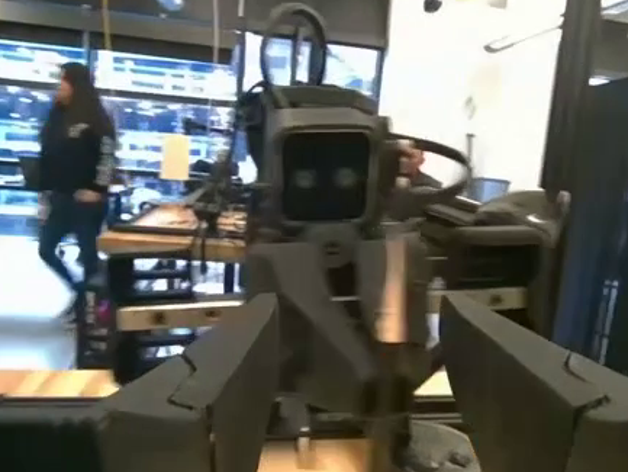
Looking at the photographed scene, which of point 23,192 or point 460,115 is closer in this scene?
point 23,192

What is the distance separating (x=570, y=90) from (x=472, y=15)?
3.995 meters

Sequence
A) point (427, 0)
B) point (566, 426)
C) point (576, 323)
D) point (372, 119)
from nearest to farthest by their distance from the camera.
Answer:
point (566, 426), point (372, 119), point (576, 323), point (427, 0)

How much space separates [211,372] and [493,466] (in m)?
0.052

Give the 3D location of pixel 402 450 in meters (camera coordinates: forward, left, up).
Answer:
(0.528, -0.100, -0.242)

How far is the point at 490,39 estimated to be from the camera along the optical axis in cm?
401.7

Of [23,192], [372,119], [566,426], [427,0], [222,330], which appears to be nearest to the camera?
[566,426]

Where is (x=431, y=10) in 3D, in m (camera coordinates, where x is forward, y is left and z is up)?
(4.010, -1.010, 1.936)

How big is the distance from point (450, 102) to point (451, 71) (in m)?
0.261

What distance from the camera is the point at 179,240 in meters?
1.664

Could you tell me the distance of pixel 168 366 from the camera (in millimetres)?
69

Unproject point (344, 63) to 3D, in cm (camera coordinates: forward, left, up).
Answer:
(414.0, -26.8, 152.5)

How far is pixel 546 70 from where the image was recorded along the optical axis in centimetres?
361.1

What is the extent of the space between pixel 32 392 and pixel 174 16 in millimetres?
3952

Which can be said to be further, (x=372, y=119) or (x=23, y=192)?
(x=23, y=192)

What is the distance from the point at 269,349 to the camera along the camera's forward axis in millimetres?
92

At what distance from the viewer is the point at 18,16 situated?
375.6cm

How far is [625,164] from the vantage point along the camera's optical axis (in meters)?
2.382

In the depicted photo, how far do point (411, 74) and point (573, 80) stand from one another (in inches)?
147.60

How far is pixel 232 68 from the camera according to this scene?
4024mm

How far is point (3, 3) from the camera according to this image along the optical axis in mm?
3726

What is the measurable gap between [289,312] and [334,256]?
43mm

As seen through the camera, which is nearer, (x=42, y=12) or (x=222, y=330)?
(x=222, y=330)
